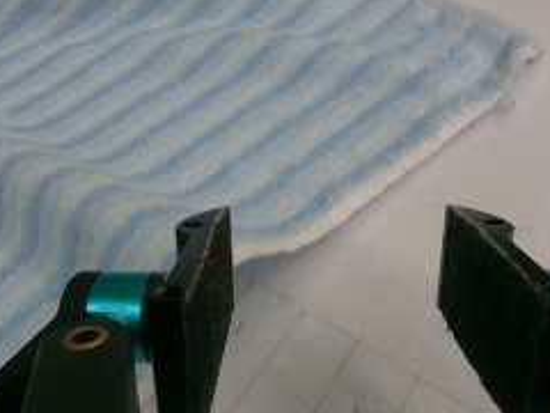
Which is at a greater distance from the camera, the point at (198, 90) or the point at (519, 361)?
The point at (198, 90).
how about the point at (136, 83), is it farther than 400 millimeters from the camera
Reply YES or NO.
NO.
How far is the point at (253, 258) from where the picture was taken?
163 millimeters.
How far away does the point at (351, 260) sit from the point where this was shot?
164 millimeters.
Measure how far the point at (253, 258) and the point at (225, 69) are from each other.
103 millimeters.
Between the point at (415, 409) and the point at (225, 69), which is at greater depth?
The point at (225, 69).
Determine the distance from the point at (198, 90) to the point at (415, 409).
155 millimeters.
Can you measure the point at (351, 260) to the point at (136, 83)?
129 millimeters.
